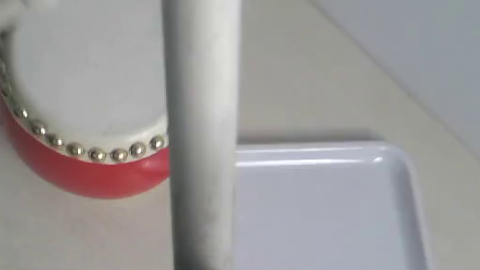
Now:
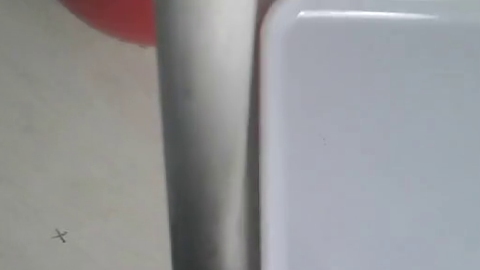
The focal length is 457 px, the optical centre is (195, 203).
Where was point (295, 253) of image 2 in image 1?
out of view
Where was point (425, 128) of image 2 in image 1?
[336, 243]
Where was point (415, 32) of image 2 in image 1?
[316, 172]
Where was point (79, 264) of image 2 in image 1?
out of view
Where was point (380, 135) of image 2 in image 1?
[301, 251]
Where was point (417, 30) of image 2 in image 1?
[318, 170]
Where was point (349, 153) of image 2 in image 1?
[279, 267]
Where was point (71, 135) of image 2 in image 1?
[47, 267]
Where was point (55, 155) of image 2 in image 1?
out of view
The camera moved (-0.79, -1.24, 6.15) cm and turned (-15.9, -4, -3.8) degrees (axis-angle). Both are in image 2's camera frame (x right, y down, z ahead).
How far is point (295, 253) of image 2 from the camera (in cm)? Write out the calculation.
In image 1: out of view, so can't triangulate
Depth by eye ≈ 30.0 cm
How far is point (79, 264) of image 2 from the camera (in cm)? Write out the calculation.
In image 1: out of view, so can't triangulate
Depth by eye ≈ 28.5 cm
